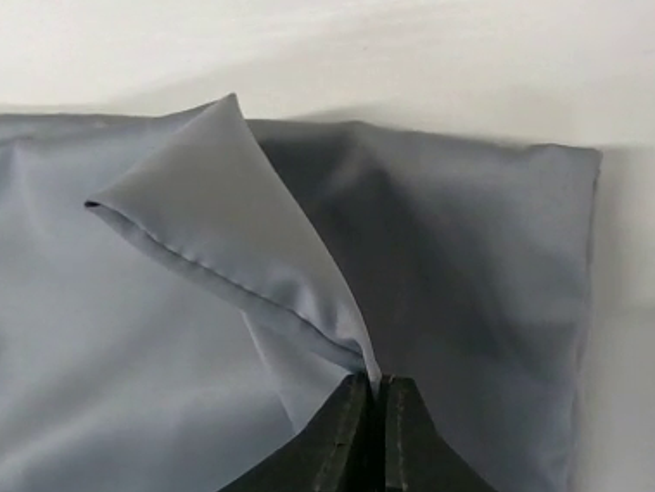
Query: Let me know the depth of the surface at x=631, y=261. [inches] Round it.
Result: 8
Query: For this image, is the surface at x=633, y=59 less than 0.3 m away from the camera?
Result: yes
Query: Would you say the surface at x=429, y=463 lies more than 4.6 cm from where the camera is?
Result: yes
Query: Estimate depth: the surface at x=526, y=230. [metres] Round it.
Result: 0.20
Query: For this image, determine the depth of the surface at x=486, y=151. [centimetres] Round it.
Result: 21
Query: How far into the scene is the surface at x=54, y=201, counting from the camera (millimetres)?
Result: 271
